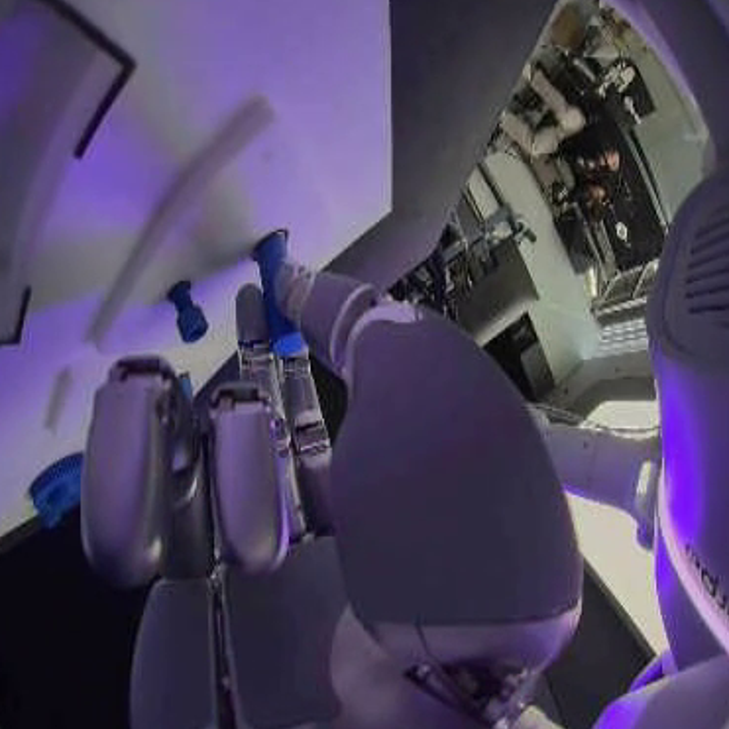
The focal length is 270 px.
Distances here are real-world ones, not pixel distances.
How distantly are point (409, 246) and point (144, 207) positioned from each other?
0.381 meters

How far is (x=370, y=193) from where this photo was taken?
0.169 m

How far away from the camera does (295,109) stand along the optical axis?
0.076m

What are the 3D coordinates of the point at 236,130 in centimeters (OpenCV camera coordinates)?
(-4.0, -6.1, 6.7)

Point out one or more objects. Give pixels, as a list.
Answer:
- blue peg [276, 291]

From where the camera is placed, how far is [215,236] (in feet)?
0.311

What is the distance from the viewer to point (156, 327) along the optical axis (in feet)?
0.353

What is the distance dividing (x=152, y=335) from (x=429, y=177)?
0.231m

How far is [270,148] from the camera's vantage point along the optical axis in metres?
0.083

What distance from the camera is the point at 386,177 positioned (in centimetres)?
16.5

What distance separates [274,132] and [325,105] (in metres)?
0.022

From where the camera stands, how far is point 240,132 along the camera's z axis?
68 millimetres

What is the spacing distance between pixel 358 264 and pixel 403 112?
0.181 meters

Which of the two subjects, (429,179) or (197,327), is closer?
(197,327)

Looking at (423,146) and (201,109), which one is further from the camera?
(423,146)

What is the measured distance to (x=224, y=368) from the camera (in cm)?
26.4

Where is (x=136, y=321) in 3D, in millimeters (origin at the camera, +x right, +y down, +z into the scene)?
(-103, -17, 92)

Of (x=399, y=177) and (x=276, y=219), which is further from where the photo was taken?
(x=399, y=177)
